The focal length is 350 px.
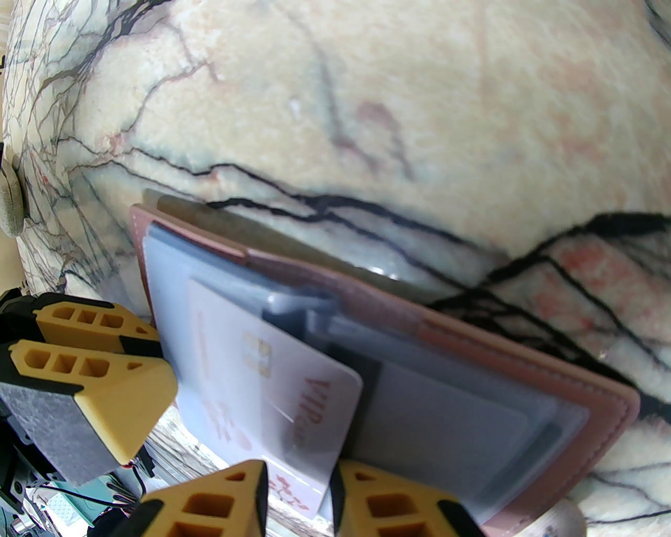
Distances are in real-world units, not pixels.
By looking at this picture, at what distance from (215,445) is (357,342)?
9.3 cm

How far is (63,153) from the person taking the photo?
159mm

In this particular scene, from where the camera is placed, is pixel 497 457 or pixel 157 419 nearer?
pixel 497 457

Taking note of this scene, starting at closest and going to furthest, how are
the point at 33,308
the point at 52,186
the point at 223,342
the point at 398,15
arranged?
the point at 398,15 → the point at 223,342 → the point at 33,308 → the point at 52,186

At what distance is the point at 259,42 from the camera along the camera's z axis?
0.069 m

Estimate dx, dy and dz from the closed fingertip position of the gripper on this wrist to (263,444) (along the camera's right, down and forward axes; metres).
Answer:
(-0.015, 0.008, 0.015)

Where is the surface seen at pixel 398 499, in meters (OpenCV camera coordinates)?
(0.023, 0.054, 0.067)

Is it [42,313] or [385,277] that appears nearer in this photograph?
[385,277]

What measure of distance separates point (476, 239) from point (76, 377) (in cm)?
11.6

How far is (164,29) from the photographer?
0.278ft

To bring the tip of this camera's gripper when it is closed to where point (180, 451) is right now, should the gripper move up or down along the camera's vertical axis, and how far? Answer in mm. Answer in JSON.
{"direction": "down", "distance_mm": 71}

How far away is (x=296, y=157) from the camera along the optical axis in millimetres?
76

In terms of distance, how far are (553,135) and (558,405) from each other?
0.164ft

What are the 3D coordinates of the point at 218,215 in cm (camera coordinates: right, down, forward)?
(-2.4, -1.6, 9.6)

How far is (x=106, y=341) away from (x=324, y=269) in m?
0.096

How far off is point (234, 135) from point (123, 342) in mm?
89

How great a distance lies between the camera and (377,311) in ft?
0.233

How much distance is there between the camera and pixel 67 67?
0.132 meters

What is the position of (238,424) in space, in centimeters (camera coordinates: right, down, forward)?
(-2.2, 5.1, 10.9)

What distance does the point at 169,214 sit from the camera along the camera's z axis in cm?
11.0

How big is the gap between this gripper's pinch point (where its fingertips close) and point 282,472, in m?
0.027

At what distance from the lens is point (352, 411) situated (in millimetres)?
75

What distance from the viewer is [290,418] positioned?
8.9 centimetres

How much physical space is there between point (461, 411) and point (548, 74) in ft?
0.220

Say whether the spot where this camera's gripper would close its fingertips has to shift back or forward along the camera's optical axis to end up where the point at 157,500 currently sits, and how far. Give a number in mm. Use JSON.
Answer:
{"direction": "back", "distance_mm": 31}

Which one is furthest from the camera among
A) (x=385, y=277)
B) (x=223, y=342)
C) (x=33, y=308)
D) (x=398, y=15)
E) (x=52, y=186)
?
(x=52, y=186)

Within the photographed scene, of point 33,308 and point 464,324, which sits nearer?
point 464,324
